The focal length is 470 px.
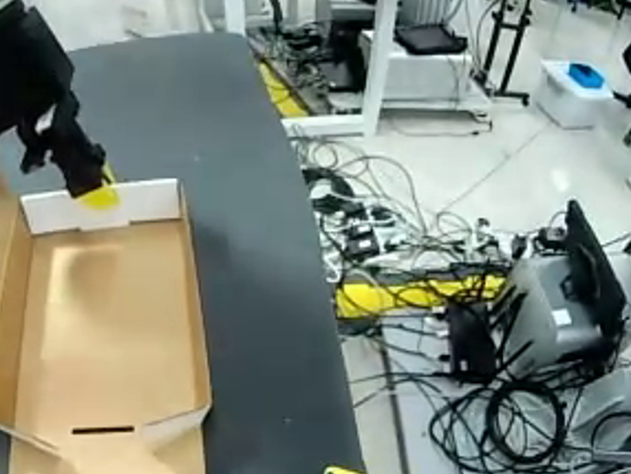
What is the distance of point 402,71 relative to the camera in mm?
1747

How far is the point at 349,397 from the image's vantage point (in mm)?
320

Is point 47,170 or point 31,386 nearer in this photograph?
point 31,386

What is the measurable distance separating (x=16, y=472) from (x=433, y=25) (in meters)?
2.06

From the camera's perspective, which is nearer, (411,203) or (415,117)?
(411,203)

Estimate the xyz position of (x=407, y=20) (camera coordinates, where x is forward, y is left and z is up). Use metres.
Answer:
(1.842, -0.451, 0.918)

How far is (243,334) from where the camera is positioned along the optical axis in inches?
13.33

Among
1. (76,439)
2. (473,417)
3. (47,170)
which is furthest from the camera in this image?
(473,417)

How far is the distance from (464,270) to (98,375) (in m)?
1.25

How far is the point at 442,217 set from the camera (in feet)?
5.25

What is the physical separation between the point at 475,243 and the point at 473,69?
43.10 inches

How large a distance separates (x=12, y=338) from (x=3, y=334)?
14mm

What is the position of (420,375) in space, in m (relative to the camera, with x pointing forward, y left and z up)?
(1.062, -0.262, -0.313)

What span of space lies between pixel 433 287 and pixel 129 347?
3.630ft

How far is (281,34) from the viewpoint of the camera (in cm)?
216.2

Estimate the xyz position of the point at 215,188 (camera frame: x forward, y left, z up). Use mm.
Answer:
(436, 94, 47)

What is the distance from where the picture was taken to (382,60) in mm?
1578

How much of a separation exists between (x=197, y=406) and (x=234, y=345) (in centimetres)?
5.8

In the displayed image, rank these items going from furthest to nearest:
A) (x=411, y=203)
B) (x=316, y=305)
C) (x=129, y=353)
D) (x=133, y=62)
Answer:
(x=411, y=203) → (x=133, y=62) → (x=316, y=305) → (x=129, y=353)

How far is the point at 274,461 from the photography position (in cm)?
28.0

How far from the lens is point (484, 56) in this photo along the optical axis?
2.21 metres

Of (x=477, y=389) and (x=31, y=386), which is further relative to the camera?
(x=477, y=389)

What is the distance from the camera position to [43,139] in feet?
0.87
